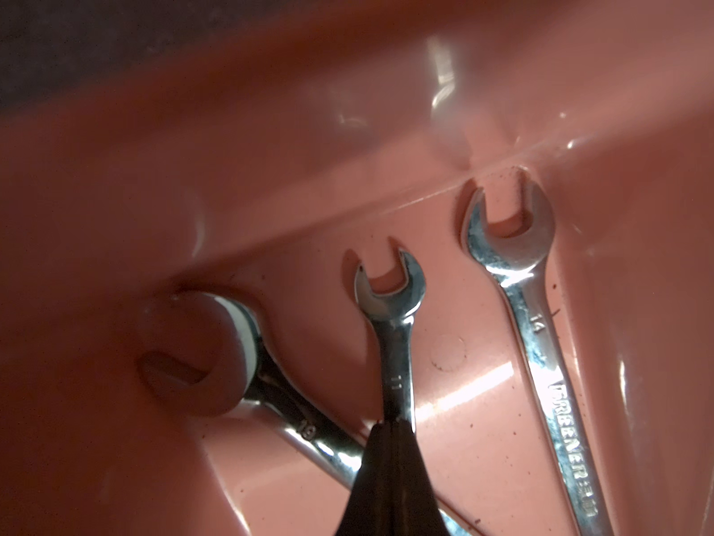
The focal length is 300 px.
Question: Report the open-end wrench near (512, 257)'s offset above or below the gripper's aim line in the gripper frame. In millimetres, please.
Answer: 47 mm up

Question: How far forward, along the gripper's axis, is the open-end wrench near (512, 257) from the tips of the jaws (millimetres)?
Answer: 24 mm

Question: hmm, the open-end wrench near (512, 257)... left of my hand or right?
Answer: right

